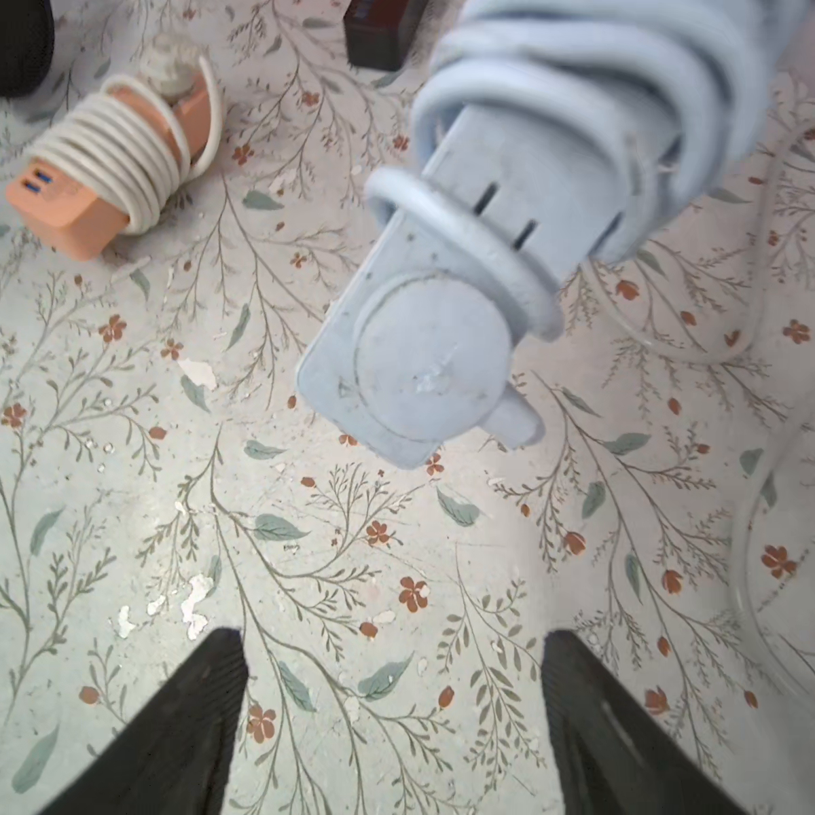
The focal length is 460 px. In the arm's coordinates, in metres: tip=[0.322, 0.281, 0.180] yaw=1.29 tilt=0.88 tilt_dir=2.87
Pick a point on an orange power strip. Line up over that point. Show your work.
Orange power strip: pixel (60, 208)
Spot straight below the gripper: (397, 631)
Error right in the image ~ -0.211 m
Error up in the image ~ 0.221 m
Image right, in the arm's axes = (cos(yaw), sin(yaw)) = (cos(1.29), sin(1.29)) = (0.277, 0.961)
Image up, in the arm's axes = (-sin(yaw), cos(yaw)) = (-0.961, 0.277)
Move = error right * image right + error up * image up = -0.211 * (0.277, 0.961) + 0.221 * (-0.961, 0.277) = (-0.271, -0.142) m
New position = tip + move = (0.322, 0.281) + (-0.271, -0.142) = (0.051, 0.139) m
Length of the move = sqrt((-0.271)**2 + (-0.142)**2) = 0.306 m
Already lined up (within 0.02 m)? 0.306 >= 0.02, so no
